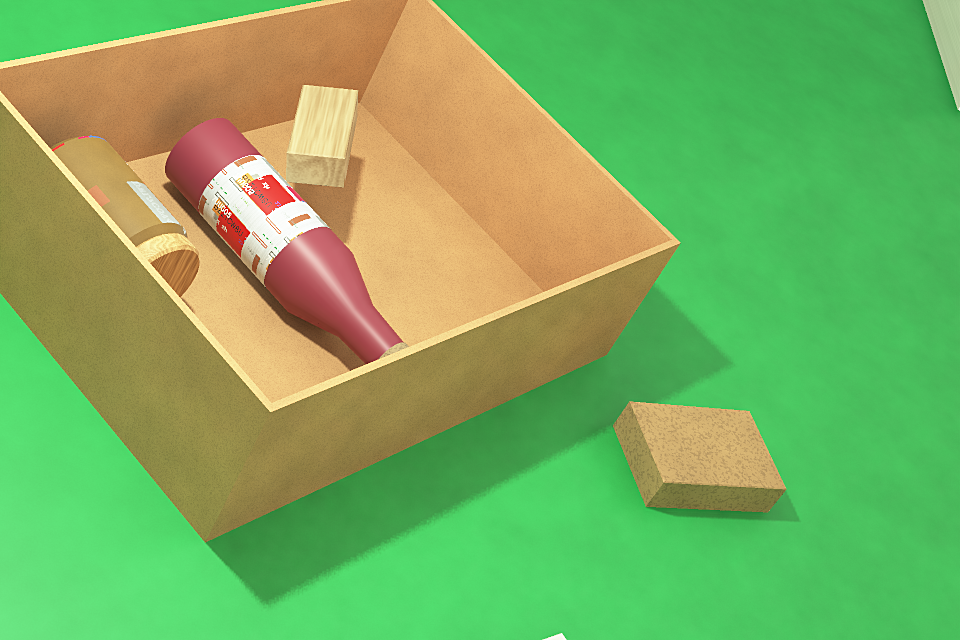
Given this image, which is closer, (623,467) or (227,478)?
(227,478)

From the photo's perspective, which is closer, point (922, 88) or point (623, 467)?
point (623, 467)

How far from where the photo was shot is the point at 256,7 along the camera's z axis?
1476 mm

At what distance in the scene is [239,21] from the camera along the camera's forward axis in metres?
1.236

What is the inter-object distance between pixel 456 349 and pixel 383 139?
34.8cm

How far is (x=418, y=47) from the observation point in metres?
1.377

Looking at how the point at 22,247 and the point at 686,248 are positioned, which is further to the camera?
the point at 686,248

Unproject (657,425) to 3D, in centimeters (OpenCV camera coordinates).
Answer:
(12.6, 7.5, 126.2)

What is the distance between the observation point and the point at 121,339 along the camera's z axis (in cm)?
105.7

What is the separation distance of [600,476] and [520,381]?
0.087m

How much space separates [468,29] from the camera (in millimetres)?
1590

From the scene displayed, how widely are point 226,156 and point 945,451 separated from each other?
2.068 feet

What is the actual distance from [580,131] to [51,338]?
23.35 inches

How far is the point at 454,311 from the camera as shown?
129.9cm

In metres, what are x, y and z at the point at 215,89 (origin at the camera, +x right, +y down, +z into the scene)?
(-0.190, -0.166, 1.276)

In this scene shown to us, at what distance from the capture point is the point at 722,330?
1426mm

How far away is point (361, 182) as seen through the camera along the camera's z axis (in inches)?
53.62
